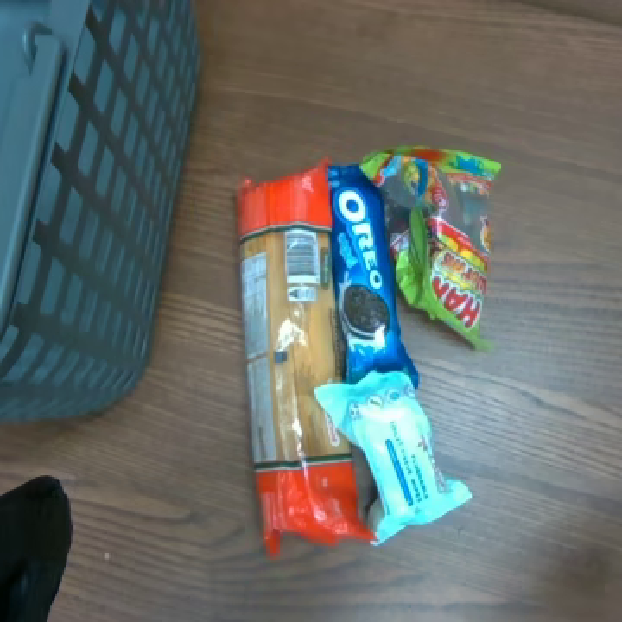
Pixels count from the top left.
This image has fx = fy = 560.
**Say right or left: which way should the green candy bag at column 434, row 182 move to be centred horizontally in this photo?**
Left

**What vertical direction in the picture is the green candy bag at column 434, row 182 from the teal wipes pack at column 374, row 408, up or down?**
Up

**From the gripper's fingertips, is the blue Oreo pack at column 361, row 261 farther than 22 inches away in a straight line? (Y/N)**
N

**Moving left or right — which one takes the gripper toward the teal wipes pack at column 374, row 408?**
Right

